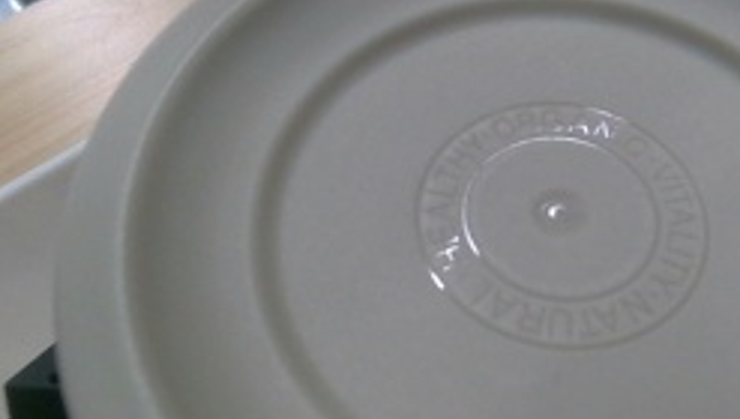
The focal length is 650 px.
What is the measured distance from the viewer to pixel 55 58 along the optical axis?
348 millimetres

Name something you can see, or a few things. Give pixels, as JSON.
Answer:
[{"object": "pale round plate", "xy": [576, 249]}]

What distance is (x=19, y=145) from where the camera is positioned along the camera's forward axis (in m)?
0.312

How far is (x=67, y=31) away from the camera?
1.183 ft

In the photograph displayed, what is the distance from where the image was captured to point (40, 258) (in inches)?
6.43

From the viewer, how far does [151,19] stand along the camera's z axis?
35.5cm

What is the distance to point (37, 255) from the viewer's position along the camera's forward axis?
0.163 metres
